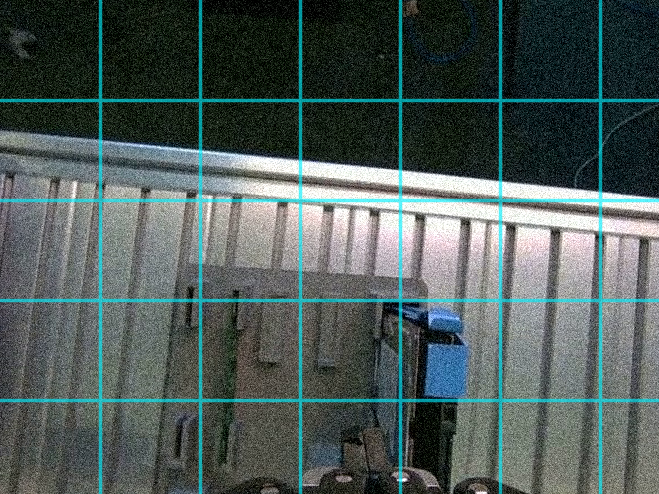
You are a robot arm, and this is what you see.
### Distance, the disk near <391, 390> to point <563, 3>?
4.7 feet

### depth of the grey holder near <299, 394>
1.2 feet

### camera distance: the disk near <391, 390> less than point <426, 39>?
yes

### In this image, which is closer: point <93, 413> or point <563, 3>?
point <93, 413>

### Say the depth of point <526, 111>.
4.1 feet

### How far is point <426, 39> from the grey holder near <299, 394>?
3.9 feet

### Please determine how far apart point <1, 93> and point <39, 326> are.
3.9 feet

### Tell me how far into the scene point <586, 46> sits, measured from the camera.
4.1 feet

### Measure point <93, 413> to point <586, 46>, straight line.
4.9 feet

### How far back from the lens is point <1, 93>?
4.0 feet

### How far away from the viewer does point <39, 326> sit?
1.2 feet

